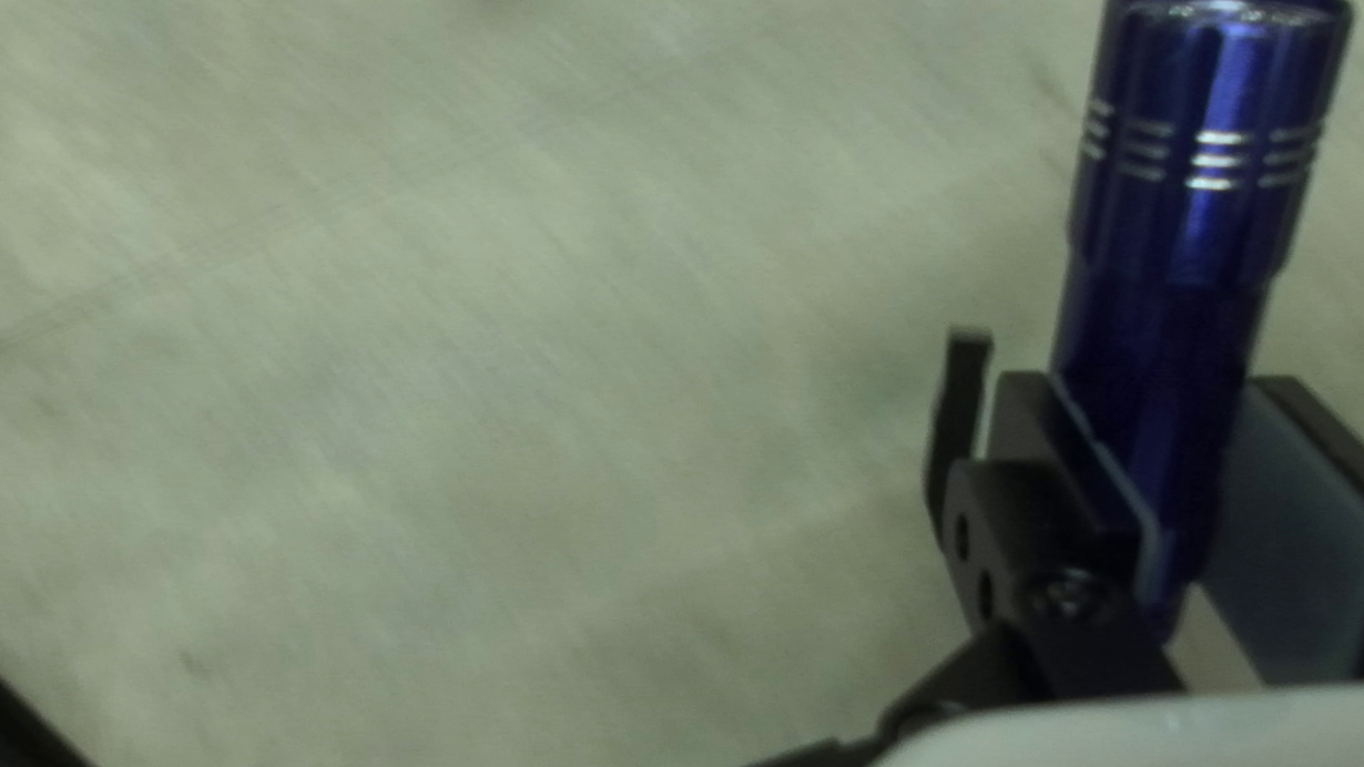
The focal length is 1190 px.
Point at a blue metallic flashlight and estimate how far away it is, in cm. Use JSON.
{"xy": [1218, 54], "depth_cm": 11.5}
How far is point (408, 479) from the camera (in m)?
0.295
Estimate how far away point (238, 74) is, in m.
0.239
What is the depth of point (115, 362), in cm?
27.5
